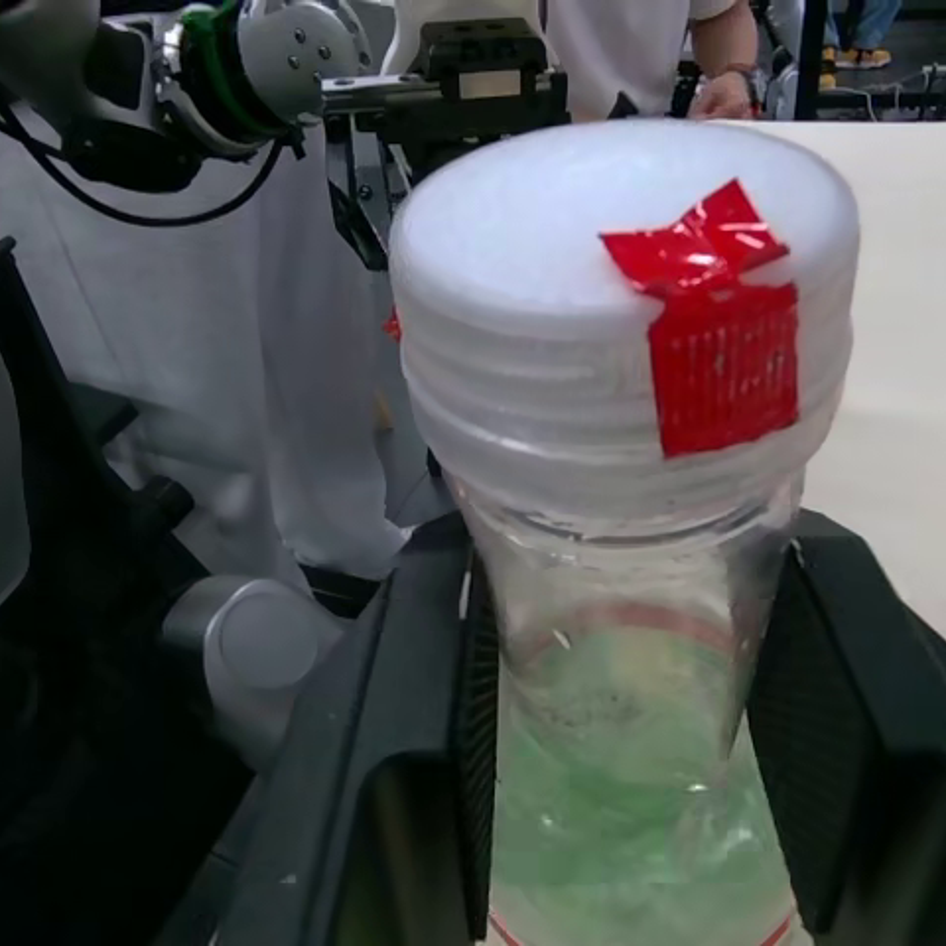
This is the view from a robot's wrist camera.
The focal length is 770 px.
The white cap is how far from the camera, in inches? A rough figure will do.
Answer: ~2 inches
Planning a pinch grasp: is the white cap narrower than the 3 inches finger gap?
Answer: yes
